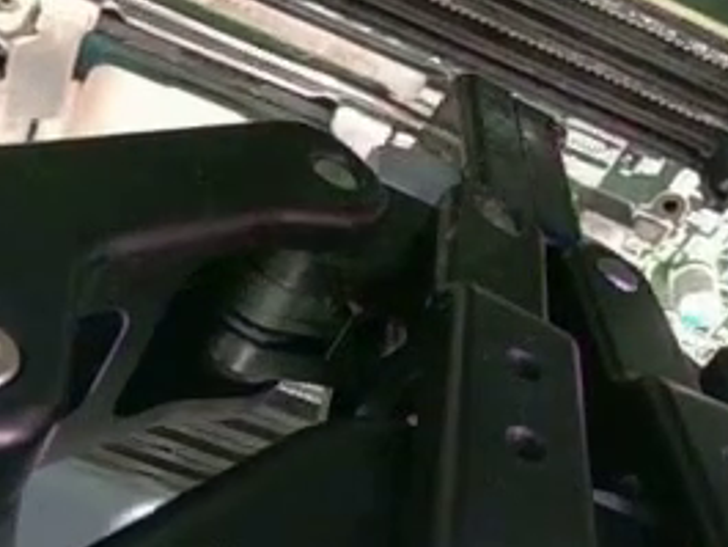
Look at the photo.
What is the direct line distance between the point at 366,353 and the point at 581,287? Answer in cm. 2.6cm.
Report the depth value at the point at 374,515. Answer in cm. 8.3cm.
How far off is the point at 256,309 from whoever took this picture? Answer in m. 0.111m.
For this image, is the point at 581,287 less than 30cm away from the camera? Yes.
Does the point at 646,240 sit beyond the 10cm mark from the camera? Yes.
